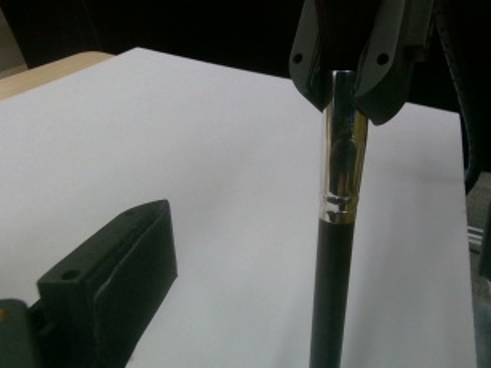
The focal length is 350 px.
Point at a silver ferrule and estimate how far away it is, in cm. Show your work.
Position in the image: (344, 146)
Endpoints: (339, 223), (349, 71)
Span in the image = √((349 - 339)² + (223 - 71)²) = 152 px
Physical span ≈ 4.3 cm
Depth = focal length × physical span / span in the image = 350 × 4.3 / 152 = 9.9 cm
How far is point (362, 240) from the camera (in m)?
0.264
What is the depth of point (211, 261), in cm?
23.5
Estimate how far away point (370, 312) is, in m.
0.216
